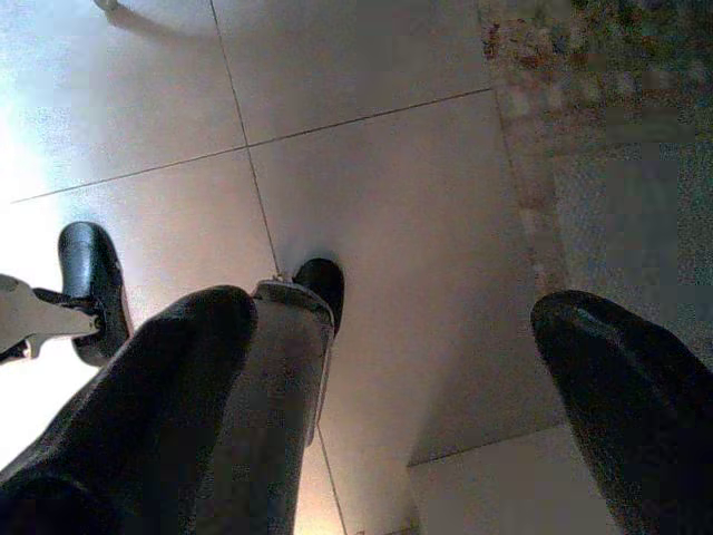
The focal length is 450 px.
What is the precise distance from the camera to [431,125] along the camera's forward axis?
0.582 m

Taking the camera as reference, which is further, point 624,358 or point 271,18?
point 271,18

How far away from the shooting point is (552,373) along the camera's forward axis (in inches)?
3.74

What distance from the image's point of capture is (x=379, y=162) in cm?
58.2

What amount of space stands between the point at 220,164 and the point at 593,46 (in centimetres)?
50.6

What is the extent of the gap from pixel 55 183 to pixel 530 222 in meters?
0.614

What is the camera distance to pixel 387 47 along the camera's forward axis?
1.875 feet

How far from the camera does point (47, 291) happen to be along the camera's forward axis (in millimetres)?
508

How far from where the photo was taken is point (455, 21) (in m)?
0.575

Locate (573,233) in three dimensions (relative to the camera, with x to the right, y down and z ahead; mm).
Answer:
(287, -38, 598)

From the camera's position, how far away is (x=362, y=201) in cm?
58.5

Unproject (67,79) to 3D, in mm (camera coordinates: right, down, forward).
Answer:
(-361, -227, 560)

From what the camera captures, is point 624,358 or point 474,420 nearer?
point 624,358

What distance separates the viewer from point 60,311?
0.458 m

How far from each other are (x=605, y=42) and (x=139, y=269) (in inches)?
26.39

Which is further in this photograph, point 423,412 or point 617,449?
point 423,412

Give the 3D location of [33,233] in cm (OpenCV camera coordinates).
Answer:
(-41.1, -3.7, 57.2)

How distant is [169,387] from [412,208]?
1.773 ft

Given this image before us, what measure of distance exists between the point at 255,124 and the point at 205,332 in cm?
53.7

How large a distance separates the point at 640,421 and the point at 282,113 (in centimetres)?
56.4

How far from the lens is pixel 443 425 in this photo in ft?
1.998
